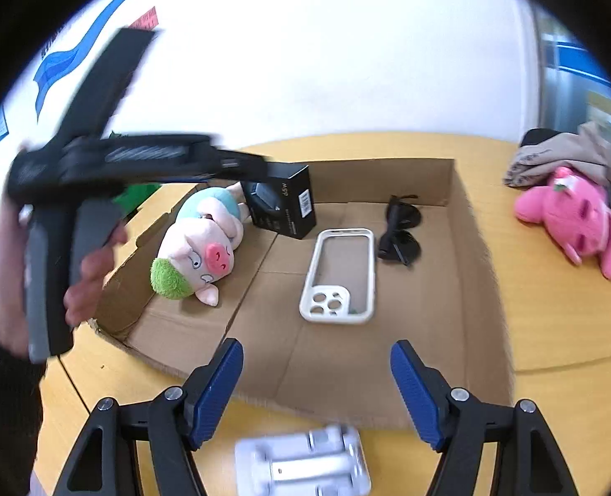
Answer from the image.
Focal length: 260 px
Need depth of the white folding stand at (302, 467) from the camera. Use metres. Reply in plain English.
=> Maybe 0.134 m.
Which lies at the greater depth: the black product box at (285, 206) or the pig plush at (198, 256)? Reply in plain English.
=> The black product box, I'd say.
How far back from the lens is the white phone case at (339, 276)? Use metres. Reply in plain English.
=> I'd estimate 0.299 m.
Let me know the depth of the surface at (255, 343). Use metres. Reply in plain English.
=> Looks like 0.255 m.
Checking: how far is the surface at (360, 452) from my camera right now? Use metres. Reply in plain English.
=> I'd estimate 0.139 m.
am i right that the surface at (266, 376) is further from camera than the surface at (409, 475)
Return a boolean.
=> true
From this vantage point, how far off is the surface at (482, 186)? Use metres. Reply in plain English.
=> Roughly 0.417 m from the viewpoint.
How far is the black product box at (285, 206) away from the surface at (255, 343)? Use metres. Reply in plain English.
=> Looks like 0.185 m.
